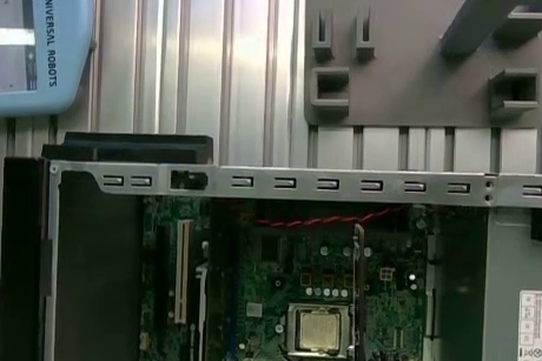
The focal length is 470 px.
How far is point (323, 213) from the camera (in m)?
0.388
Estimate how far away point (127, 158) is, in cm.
26.4
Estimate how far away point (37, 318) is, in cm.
24.8
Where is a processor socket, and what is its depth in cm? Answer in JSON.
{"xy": [318, 334], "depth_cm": 38.9}
